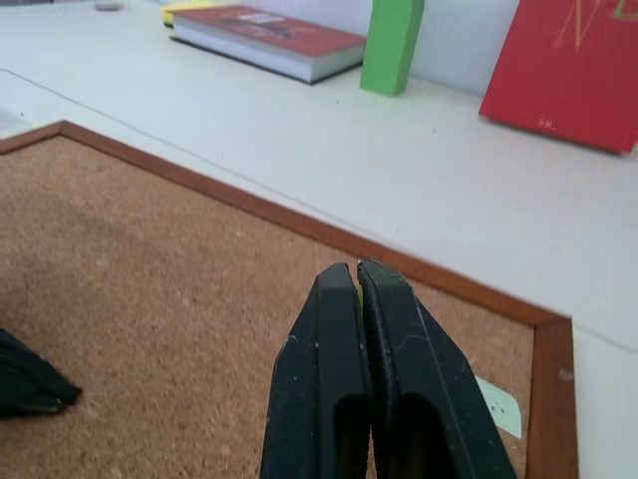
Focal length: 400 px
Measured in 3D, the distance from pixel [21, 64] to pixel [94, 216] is thirty-five centimetres.
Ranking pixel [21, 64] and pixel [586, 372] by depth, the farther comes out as pixel [21, 64].
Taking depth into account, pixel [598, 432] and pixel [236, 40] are fifty-six centimetres apart.
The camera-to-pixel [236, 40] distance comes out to fifty-three centimetres.
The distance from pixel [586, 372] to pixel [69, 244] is twenty-eight centimetres.
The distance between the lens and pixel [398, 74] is forty-nine centimetres.
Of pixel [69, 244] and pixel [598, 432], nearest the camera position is pixel [598, 432].
